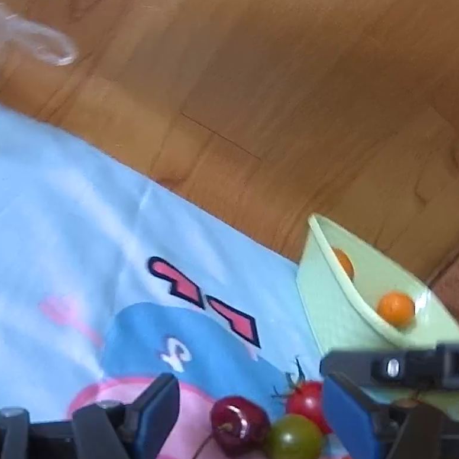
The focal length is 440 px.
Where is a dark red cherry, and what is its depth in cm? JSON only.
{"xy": [239, 422], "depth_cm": 17.8}
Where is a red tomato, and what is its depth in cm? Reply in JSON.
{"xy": [307, 398], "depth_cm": 20.8}
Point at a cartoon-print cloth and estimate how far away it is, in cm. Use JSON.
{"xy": [0, 253], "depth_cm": 18.0}
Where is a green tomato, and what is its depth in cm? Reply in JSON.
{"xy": [294, 439], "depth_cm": 18.7}
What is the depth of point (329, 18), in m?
0.32
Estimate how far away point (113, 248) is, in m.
0.24
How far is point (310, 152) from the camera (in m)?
0.41
